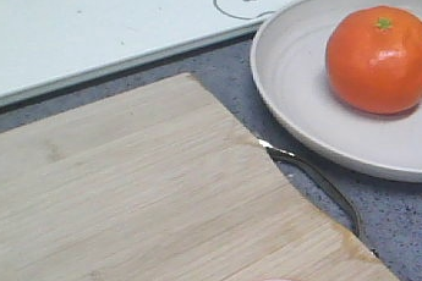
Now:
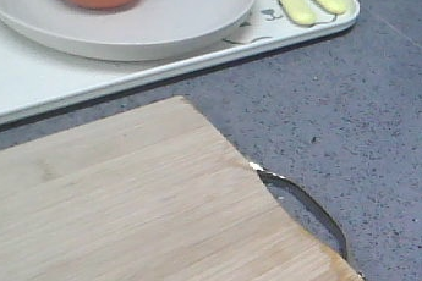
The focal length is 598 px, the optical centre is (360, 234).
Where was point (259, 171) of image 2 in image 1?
[268, 148]
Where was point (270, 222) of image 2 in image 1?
[281, 200]
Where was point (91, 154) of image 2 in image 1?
[98, 133]
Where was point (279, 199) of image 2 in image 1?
[289, 177]
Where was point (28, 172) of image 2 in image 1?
[36, 153]
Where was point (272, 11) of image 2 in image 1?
out of view
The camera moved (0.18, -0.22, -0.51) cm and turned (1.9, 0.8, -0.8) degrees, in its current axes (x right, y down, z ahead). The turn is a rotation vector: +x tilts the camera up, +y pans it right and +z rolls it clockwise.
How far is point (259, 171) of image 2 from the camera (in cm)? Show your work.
Same point in image 1: (268, 148)
Lens distortion: small
Without the rotation = (268, 148) rotated by (-1.9, -0.8, 0.8) degrees = (261, 167)
Parallax in y = 167 - 171 = -4 px, too small to triangulate
Depth ≈ 36.7 cm
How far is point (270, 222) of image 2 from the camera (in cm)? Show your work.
Same point in image 1: (281, 200)
Lens distortion: small
Without the rotation = (281, 200) rotated by (-1.9, -0.8, 0.8) degrees = (273, 219)
Parallax in x = 273 - 270 = 3 px, too small to triangulate
Depth ≈ 33.0 cm
